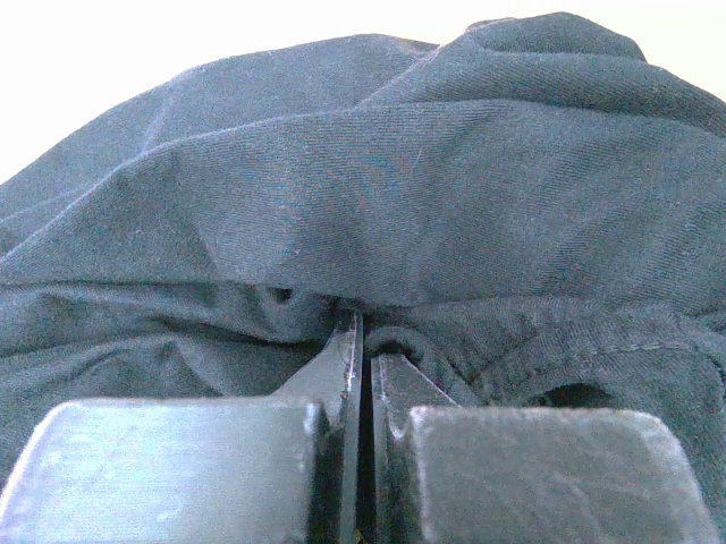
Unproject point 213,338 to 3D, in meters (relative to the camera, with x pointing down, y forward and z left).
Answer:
(0.018, 0.127, 0.045)

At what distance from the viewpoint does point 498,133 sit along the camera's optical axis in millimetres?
92

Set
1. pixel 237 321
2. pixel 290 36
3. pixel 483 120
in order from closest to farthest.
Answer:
1. pixel 483 120
2. pixel 237 321
3. pixel 290 36

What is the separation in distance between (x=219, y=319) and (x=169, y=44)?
220 millimetres

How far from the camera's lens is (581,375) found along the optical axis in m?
0.100

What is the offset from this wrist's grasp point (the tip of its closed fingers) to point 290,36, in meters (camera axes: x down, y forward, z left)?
(-0.180, 0.148, 0.053)

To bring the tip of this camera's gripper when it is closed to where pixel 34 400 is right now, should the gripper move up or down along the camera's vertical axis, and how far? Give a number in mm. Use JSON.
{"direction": "down", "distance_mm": 19}

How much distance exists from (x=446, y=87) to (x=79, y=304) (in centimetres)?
11.5

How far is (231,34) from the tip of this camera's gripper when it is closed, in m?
0.238

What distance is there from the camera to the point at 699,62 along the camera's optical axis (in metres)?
0.262

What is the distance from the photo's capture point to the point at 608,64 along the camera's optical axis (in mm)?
90

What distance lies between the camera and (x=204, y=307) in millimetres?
121

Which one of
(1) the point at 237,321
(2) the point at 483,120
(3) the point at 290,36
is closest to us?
(2) the point at 483,120

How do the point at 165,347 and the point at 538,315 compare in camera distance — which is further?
the point at 165,347

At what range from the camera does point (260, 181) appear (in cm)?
9.5

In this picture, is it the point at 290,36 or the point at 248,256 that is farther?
the point at 290,36

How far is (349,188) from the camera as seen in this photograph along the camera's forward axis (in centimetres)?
9.2

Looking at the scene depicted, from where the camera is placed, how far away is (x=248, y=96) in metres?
0.120

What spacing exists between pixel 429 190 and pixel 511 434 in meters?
0.069

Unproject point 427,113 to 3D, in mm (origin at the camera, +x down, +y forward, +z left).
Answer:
(-32, 88, -11)

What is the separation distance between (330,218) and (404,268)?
0.069 ft

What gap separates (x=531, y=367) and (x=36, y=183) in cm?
15.8

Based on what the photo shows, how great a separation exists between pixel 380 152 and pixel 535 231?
0.127 ft

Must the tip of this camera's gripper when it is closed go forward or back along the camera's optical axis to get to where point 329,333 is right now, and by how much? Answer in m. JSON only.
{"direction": "back", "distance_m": 0.025}

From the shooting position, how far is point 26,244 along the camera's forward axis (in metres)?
0.119

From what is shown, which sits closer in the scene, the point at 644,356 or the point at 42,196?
the point at 644,356

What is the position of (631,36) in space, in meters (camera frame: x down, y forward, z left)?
(-0.147, 0.269, -0.161)
